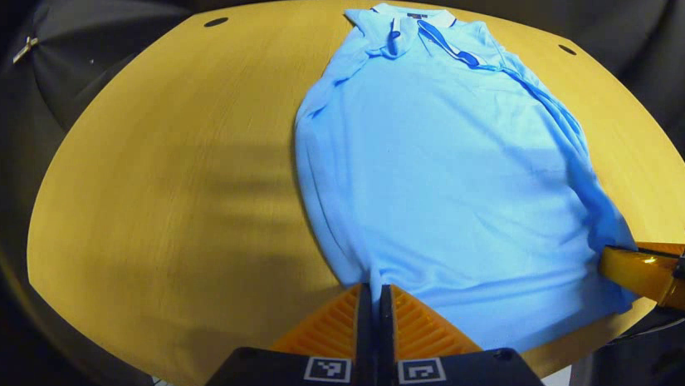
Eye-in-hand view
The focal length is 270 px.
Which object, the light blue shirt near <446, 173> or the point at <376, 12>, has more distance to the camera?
The point at <376, 12>.

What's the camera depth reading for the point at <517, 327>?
Approximately 124 millimetres.

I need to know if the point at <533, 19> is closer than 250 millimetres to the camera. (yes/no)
No.

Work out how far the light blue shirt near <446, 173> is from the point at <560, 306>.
Approximately 148 millimetres.

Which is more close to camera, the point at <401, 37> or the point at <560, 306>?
The point at <560, 306>.

